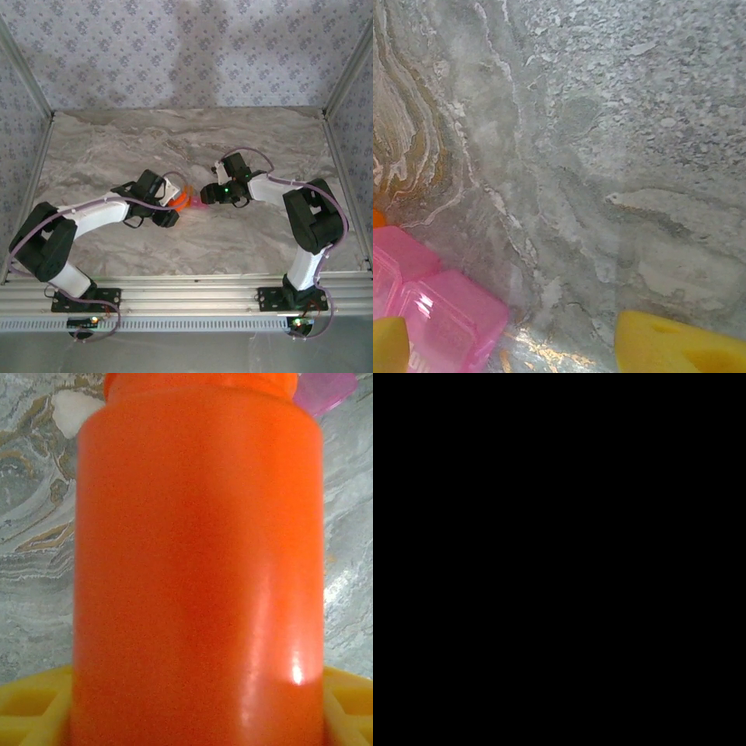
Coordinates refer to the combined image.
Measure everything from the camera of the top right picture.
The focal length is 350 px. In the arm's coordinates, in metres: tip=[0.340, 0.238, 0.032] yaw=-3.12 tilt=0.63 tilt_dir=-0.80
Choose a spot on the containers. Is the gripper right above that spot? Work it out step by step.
Containers: at (388, 292)
Where the gripper would land: (534, 312)
Offset right in the picture ≈ -0.037 m
Offset up in the picture ≈ 0.009 m
Picture right, in the arm's axes = (cos(yaw), sin(yaw)) = (cos(-3.12), sin(-3.12)) = (-1.000, -0.022)
Picture up, in the arm's axes = (-sin(yaw), cos(yaw)) = (0.022, -1.000)
Move = offset right * picture right + offset up * picture up = -0.037 * (-1.000, -0.022) + 0.009 * (0.022, -1.000) = (0.037, -0.008) m
Target = tip + move = (0.340, 0.238) + (0.037, -0.008) = (0.377, 0.230) m
Length of the move = sqrt(0.037^2 + (-0.008)^2) = 0.038 m
Lined up (within 0.02 m)? 0.038 >= 0.02, so no
